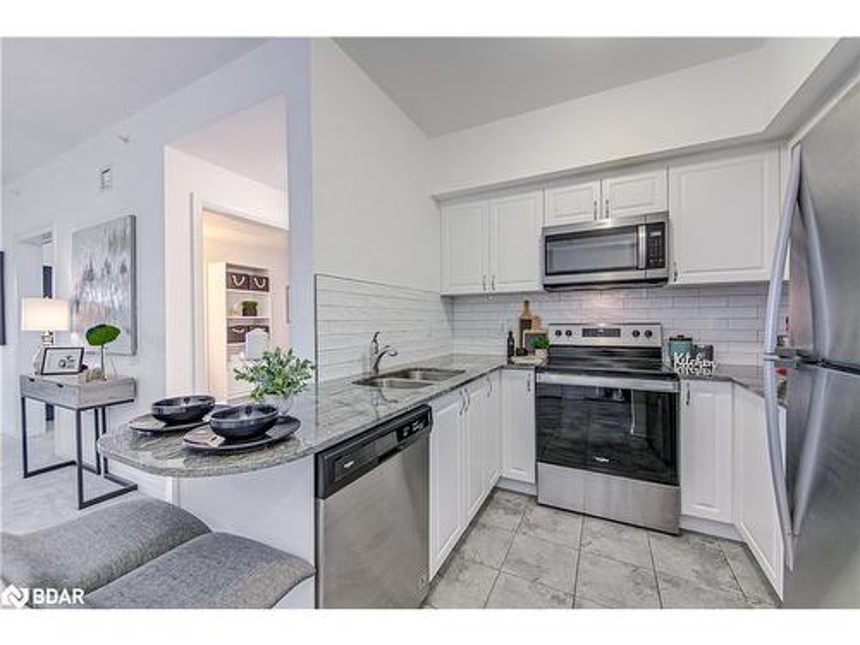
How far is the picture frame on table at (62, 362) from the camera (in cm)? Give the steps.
Opposite edges: (41, 361), (83, 361)
Physical size: about 32.2 cm
Apparent size = 83 - 41 = 42 px
Focal length: about 350 px
Distance = focal length * physical size / apparent size = 350 * 32.2 / 42 = 268.3 cm
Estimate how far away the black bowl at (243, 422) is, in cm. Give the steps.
Opposite edges: (208, 422), (279, 416)
Physical size: about 18.2 cm
Apparent size = sqrt((279 - 208)^2 + (422 - 416)^2) = 71 px
Distance = focal length * physical size / apparent size = 350 * 18.2 / 71 = 89.7 cm
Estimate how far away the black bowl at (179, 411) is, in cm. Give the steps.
Opposite edges: (151, 412), (215, 405)
Physical size: about 19.6 cm
Apparent size = sqrt((215 - 151)^2 + (412 - 405)^2) = 64 px
Distance = focal length * physical size / apparent size = 350 * 19.6 / 64 = 107.2 cm
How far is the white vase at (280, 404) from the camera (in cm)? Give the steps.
Opposite edges: (265, 401), (293, 401)
Physical size: about 9.5 cm
Apparent size = 293 - 265 = 28 px
Distance = focal length * physical size / apparent size = 350 * 9.5 / 28 = 118.8 cm
